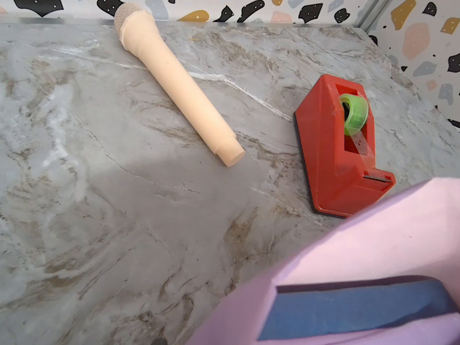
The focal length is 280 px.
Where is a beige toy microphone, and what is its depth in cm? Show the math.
Location: (136, 28)
Endpoints: (119, 5), (232, 165)
Size in pixels = sqrt((232 - 119)^2 + (165 - 5)^2) = 196 px
Actual size: about 23.3 cm
Depth = focal length * actual size / size in pixels = 280 * 23.3 / 196 = 33.3 cm
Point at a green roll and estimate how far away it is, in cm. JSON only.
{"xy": [355, 104], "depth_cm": 30.4}
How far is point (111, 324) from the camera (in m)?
0.211
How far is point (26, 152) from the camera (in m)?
0.261
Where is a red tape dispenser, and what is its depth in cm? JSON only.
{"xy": [335, 128], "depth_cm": 30.4}
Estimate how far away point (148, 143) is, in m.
0.304
